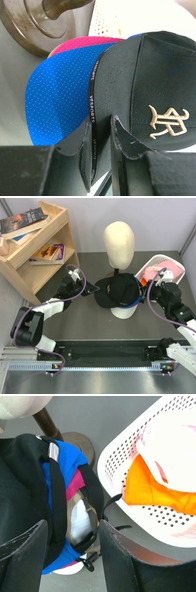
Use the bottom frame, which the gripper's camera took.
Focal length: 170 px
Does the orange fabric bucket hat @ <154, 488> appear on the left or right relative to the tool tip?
Right

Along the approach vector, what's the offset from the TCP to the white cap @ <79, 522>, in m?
0.031 m

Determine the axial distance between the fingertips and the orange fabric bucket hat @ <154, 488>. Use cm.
14.6 cm

